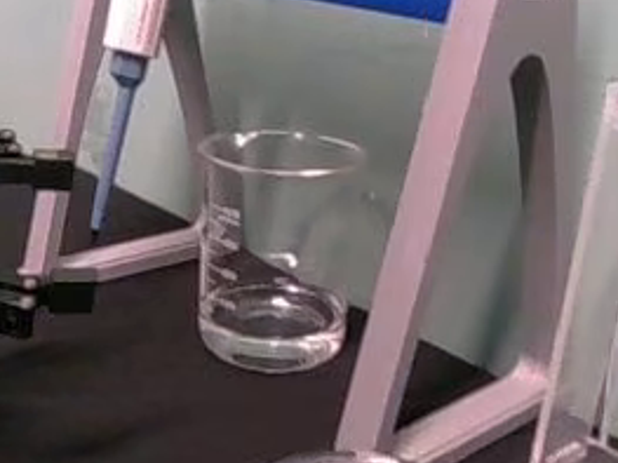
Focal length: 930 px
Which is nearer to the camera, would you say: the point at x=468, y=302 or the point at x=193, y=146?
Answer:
the point at x=468, y=302
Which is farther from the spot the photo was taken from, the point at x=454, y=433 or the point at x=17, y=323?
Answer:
the point at x=454, y=433
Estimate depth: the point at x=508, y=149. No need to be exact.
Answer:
496 millimetres
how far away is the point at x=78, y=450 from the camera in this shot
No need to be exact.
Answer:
426 millimetres
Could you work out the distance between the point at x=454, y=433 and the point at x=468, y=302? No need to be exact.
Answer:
116 millimetres
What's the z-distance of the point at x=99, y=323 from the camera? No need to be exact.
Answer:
555 millimetres
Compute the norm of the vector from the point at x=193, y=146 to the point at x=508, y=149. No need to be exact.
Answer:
244 millimetres
